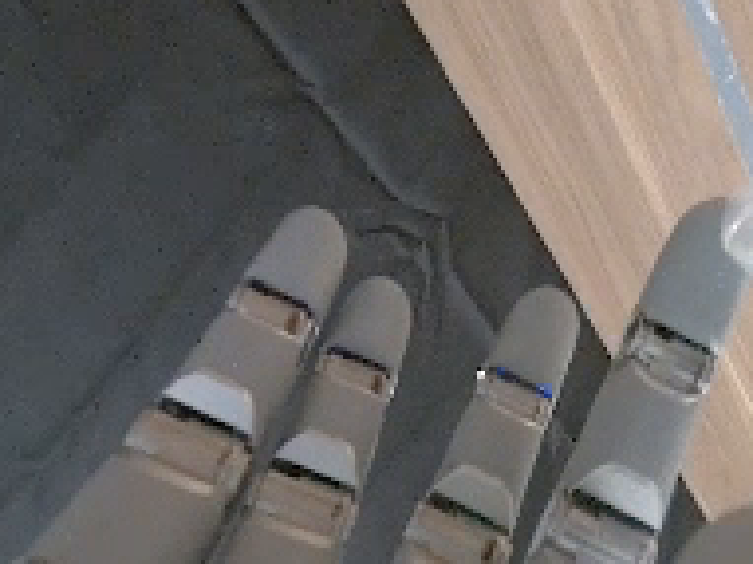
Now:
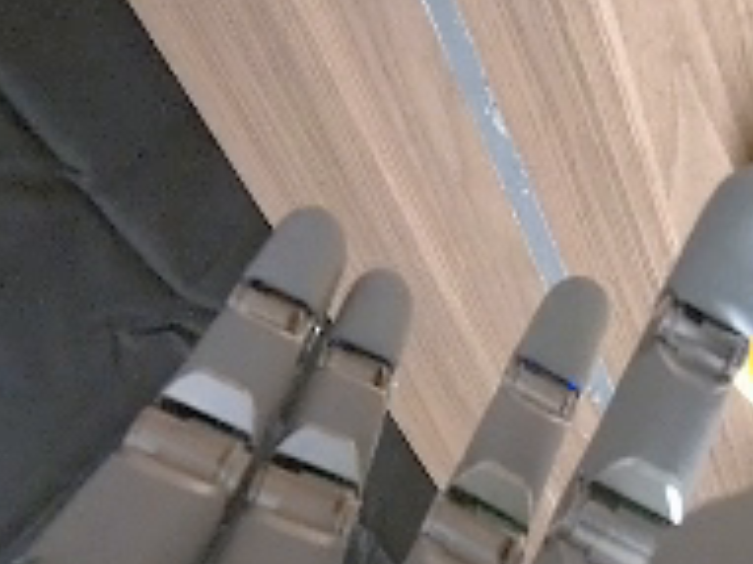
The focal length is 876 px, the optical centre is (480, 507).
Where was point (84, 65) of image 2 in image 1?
out of view
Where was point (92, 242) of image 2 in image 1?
[324, 149]
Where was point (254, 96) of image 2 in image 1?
[470, 1]
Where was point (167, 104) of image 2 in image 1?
[389, 14]
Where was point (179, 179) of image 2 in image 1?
[398, 86]
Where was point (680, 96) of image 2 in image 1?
out of view
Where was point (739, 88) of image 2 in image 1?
out of view
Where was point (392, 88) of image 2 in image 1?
out of view
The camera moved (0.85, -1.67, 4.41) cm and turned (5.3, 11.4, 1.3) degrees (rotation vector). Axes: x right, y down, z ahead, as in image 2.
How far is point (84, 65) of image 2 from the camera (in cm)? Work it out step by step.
Same point in image 1: out of view, so can't triangulate
Depth by eye: about 49.1 cm
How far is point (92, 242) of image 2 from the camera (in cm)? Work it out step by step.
Same point in image 1: (324, 149)
Lens distortion: small, but non-square pixels can throw off triangulation
Depth by eye: about 51.8 cm
